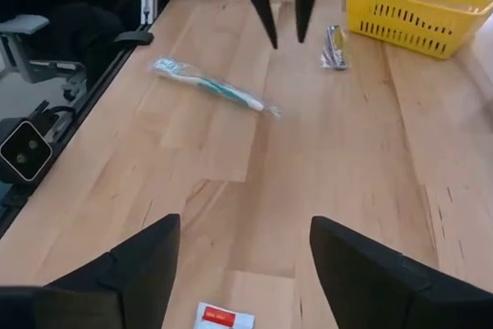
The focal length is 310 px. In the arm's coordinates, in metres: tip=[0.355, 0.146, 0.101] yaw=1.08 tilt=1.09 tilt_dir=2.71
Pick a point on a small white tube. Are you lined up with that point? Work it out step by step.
Small white tube: at (223, 325)
Where the gripper would land if lowered straight down: (262, 322)
Error right in the image ≈ -0.024 m
Error up in the image ≈ -0.002 m
Image right, in the arm's axes = (cos(yaw), sin(yaw)) = (cos(1.08), sin(1.08)) = (0.471, 0.882)
Image up, in the arm's axes = (-sin(yaw), cos(yaw)) = (-0.882, 0.471)
Move = error right × image right + error up × image up = -0.024 × (0.471, 0.882) + (-0.002) × (-0.882, 0.471) = (-0.010, -0.022) m
New position = tip + move = (0.355, 0.146) + (-0.010, -0.022) = (0.345, 0.124) m
Distance to move = √((-0.010)² + (-0.022)²) = 0.024 m
Lined up (within 0.02 m)? 0.024 ≥ 0.02, so no
